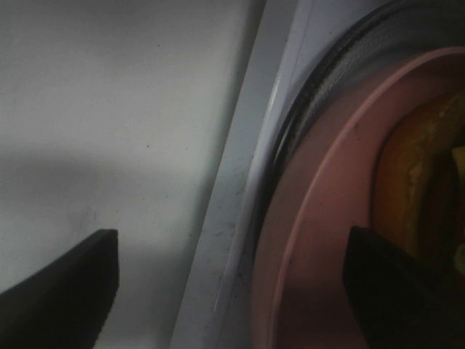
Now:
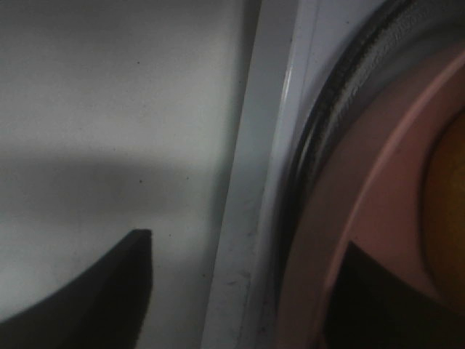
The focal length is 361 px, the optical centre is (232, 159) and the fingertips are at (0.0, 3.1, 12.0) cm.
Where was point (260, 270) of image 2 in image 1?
[243, 222]
